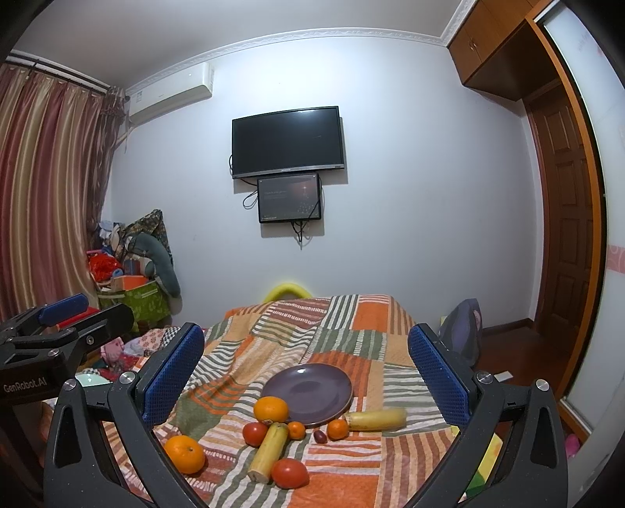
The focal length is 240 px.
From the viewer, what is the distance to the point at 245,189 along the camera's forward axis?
1545 mm

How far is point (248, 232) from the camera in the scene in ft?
5.20

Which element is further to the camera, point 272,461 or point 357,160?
point 357,160

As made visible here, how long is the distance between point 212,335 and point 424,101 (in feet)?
6.25

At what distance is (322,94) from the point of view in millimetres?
1391

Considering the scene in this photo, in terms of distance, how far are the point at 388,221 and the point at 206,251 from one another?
1.26m

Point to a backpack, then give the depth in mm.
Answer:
[463,328], 1247 mm

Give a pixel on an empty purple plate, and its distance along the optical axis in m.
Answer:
(309, 393), 0.455 m

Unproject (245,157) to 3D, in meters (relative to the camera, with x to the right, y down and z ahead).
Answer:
(-0.388, -0.665, 1.444)

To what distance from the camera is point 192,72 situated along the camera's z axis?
1312 millimetres

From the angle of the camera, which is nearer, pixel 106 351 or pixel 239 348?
pixel 239 348

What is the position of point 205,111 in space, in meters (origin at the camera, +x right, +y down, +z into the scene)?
(-0.769, -1.142, 1.492)

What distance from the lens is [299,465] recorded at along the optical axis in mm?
239

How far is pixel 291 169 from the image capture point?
1428mm

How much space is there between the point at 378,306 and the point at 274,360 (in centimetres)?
42.6

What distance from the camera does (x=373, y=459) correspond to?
0.26m

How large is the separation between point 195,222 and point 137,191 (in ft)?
2.33

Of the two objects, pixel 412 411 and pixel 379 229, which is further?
pixel 379 229

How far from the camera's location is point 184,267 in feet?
5.49
